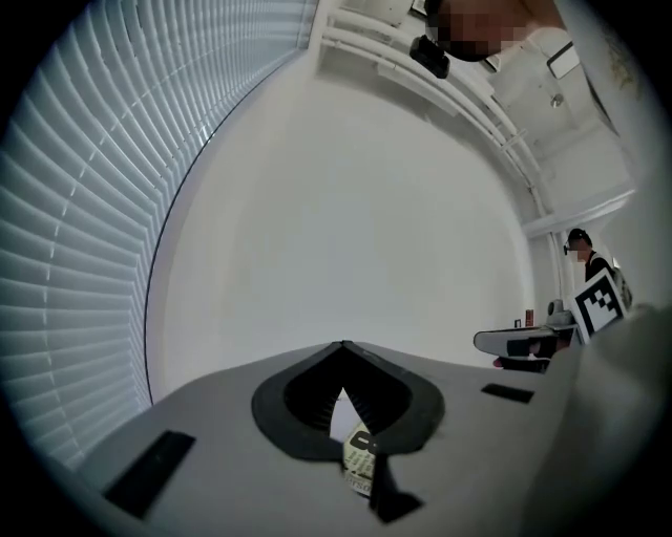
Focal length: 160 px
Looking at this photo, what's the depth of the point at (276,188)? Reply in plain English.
Measured from the camera, the point at (276,188) is 535mm away.
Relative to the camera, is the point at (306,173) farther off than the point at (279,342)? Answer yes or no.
Yes
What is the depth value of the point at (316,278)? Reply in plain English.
Seen from the camera, the point at (316,278) lies at a depth of 525mm.
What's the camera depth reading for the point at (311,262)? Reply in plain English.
The point at (311,262) sits 527mm from the camera.
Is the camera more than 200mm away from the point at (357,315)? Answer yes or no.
Yes
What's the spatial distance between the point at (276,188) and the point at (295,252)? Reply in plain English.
Going straight from the point at (276,188) to the point at (295,252) covers 260mm.
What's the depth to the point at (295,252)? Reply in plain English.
The point at (295,252) is at a depth of 519mm.
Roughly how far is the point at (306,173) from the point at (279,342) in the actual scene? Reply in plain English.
Measured in 3D, the distance from the point at (306,173) to the point at (279,342) is 631mm.
